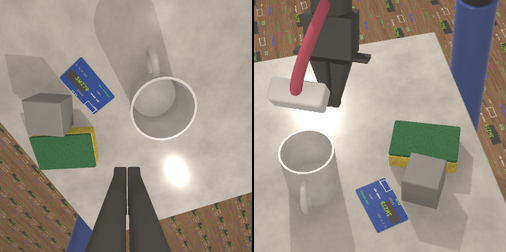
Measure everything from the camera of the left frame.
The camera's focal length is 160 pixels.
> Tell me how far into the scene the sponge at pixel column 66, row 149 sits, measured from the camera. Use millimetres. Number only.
288
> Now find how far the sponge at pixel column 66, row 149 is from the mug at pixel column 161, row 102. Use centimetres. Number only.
19.2
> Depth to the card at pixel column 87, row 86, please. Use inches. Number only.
10.9
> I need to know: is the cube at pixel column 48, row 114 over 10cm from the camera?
Yes.
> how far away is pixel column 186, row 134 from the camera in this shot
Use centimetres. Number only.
31.4
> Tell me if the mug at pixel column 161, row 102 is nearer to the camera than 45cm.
Yes.
